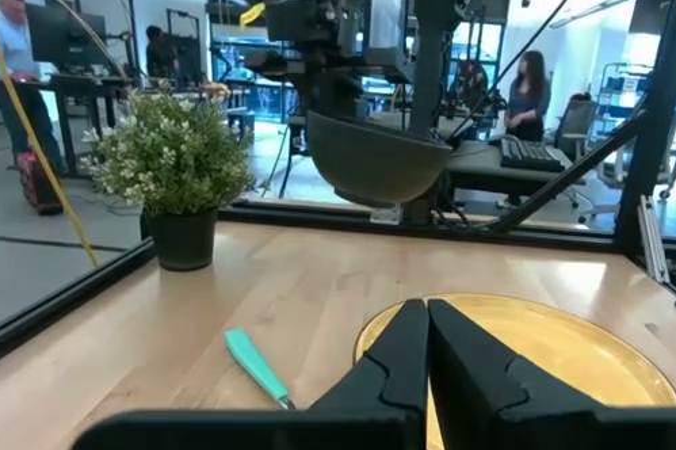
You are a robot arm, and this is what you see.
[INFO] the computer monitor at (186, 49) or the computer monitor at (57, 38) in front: the computer monitor at (57, 38)
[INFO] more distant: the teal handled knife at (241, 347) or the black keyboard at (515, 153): the black keyboard
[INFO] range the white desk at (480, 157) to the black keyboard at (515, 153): 9 cm
